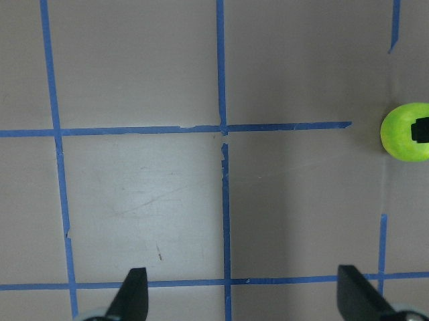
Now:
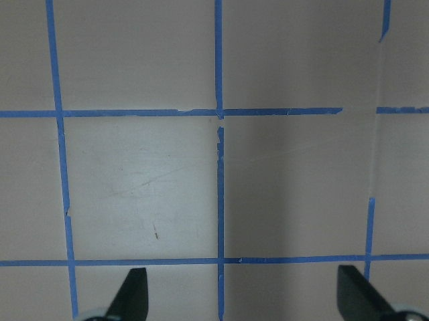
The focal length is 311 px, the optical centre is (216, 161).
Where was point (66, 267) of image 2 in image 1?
[67, 291]
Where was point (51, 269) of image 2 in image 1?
[52, 293]
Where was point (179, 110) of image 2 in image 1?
[181, 126]
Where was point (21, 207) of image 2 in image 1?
[20, 229]
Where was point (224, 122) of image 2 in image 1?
[228, 138]
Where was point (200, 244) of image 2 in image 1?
[205, 265]
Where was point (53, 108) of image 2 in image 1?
[51, 127]
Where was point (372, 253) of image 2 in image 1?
[385, 272]
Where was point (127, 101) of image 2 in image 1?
[128, 119]
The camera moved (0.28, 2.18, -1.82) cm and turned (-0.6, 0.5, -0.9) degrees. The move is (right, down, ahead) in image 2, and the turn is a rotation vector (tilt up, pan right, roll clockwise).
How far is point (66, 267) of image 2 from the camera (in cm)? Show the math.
In image 1: (67, 291)
Lens distortion: small
Without the rotation = (67, 291) rotated by (0.6, -0.5, 0.9) degrees = (62, 285)
Shift in y = 285 - 267 = 18 px
Pixels from centre = 285 - 161 = 124 px
Depth = (focal length * move down - pixels from centre * move ahead) / shift = (311 * 2.18 - 124 * (-1.82)) / 18 = (677.98 - (-225.68)) / 18 = 903.66 / 18 = 50.2 cm
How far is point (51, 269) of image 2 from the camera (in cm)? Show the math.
In image 1: (52, 293)
Lens distortion: small
Without the rotation = (52, 293) rotated by (0.6, -0.5, 0.9) degrees = (47, 287)
Shift in y = 287 - 269 = 18 px
Pixels from centre = 287 - 161 = 126 px
Depth = (focal length * move down - pixels from centre * move ahead) / shift = (311 * 2.18 - 126 * (-1.82)) / 18 = (677.98 - (-229.32)) / 18 = 907.3 / 18 = 50.4 cm
